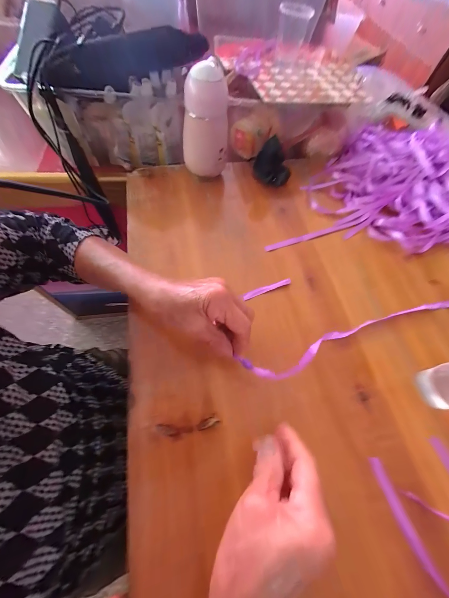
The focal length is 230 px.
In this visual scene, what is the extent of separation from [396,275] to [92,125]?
61.6cm

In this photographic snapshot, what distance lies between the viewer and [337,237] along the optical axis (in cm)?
39.1

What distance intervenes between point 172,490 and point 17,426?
0.503ft

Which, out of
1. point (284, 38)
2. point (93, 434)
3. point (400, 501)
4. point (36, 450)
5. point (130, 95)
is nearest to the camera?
point (36, 450)

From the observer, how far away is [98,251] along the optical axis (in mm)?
263

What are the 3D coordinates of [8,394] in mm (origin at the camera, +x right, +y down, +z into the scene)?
(-180, 80, 189)

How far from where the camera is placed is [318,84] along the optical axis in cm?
43.4

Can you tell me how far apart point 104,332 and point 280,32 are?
3.764 ft

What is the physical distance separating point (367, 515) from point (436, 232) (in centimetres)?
43.8

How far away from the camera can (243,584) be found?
132 mm

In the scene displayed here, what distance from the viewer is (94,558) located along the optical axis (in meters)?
0.272

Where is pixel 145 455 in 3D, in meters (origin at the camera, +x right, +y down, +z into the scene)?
(-0.084, 0.166, 0.239)

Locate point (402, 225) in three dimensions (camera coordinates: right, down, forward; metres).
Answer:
(0.314, -0.131, 0.398)

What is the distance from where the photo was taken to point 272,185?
17.44 inches

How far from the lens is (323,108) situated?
1.338 feet

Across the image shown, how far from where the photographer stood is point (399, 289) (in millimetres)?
385

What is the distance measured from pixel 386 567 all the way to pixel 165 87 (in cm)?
69.2

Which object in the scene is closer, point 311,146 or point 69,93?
point 69,93

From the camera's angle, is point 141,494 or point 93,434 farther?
point 93,434

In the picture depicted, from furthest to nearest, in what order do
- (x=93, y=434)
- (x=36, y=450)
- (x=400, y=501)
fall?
(x=93, y=434) > (x=400, y=501) > (x=36, y=450)

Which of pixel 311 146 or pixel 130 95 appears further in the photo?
pixel 311 146

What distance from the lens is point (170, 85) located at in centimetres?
38.5

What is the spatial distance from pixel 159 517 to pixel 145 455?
54mm
